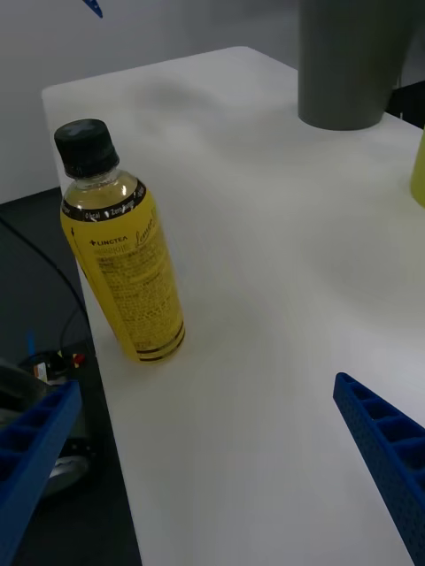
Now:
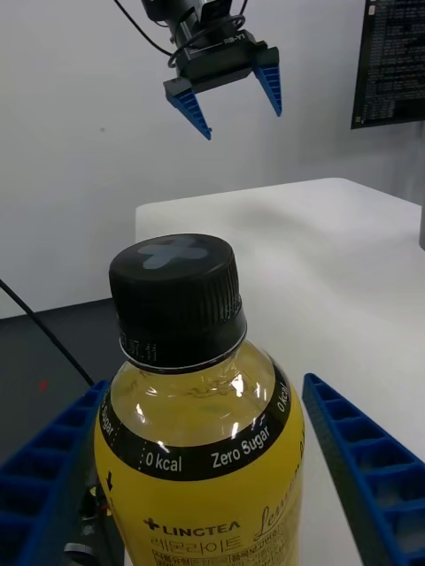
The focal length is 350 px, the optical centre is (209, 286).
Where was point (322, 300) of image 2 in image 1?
[215, 166]
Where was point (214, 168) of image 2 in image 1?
[119, 35]
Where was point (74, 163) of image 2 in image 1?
out of view
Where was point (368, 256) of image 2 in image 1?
[256, 126]
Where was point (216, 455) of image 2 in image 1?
[112, 210]
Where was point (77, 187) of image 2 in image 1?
out of view
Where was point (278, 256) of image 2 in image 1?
[182, 132]
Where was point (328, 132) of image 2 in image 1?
out of view
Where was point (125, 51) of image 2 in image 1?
out of view
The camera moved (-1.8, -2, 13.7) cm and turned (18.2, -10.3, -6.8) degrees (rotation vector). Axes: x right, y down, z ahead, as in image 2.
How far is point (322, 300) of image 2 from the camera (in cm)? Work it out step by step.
Match in image 1: (215, 166)
Lens distortion: small
Corrected for the turn = (215, 166) rotated by (-18.2, 10.3, 6.8) degrees = (284, 286)
Parallax in x = 284 − 322 = -38 px
Pixels from centre = 284 − 209 = 75 px
Depth = (focal length × move right − pixels from centre × move ahead) ÷ parallax = (350 × (-1.8) − 75 × 13.7) ÷ (-38) = (-630 − 1027.5) ÷ (-38) = -1657.5 ÷ (-38) = 43.6 cm
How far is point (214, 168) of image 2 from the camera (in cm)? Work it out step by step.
Match in image 1: (119, 35)
Lens distortion: too large to triangulate
Depth by eye ≈ 176.9 cm
